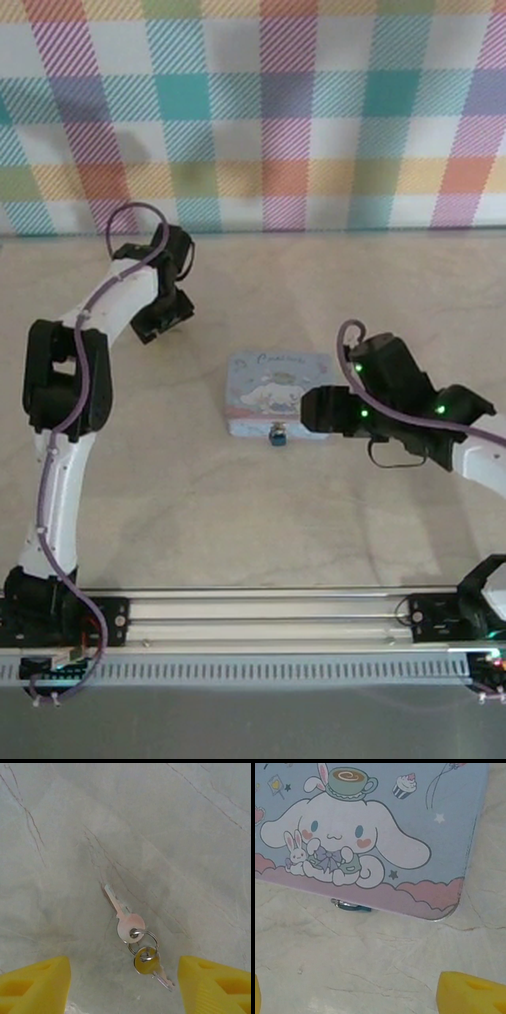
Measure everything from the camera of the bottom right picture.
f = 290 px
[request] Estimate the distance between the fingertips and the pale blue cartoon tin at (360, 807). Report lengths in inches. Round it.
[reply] 5 inches
